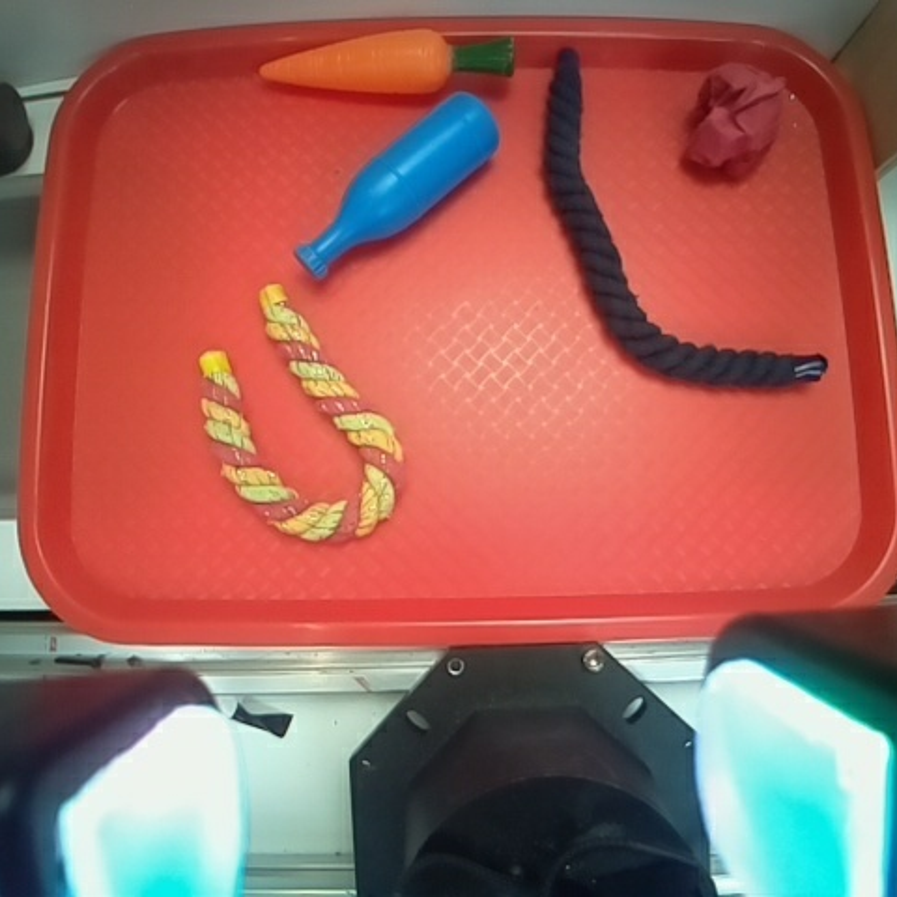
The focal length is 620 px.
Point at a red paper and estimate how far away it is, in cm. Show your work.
Pixel: (737, 114)
Edges: (695, 110), (778, 131)
Apparent size = √((778 − 695)² + (131 − 110)²) = 86 px
True size ≈ 4.1 cm
Depth = focal length × true size / apparent size = 620 × 4.1 / 86 = 29.6 cm
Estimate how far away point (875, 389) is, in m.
0.269
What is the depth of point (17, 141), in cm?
27.8
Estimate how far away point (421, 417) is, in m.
0.271
